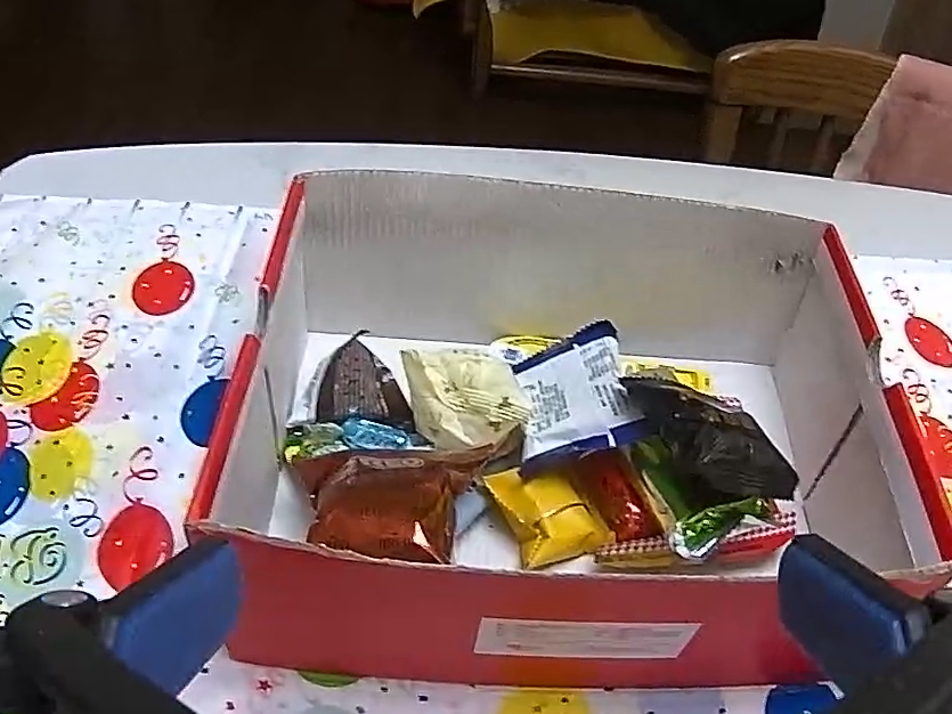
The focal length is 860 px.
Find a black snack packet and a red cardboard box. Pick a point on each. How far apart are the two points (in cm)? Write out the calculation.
Black snack packet: at (721, 447), depth ≈ 32.7 cm
Red cardboard box: at (751, 298), depth ≈ 46.4 cm
Difference across the image ≈ 8.3 cm
Depth difference = 46.4 − 32.7 = 13.7 cm
Total distance = √(difference across the image² + depth difference²) = √(8.3² + 13.7²) = 16.0 cm
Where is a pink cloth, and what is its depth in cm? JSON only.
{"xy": [935, 128], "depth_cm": 82.1}
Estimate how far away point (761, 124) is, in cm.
87.9
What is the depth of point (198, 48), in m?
2.234
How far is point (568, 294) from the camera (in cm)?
46.3
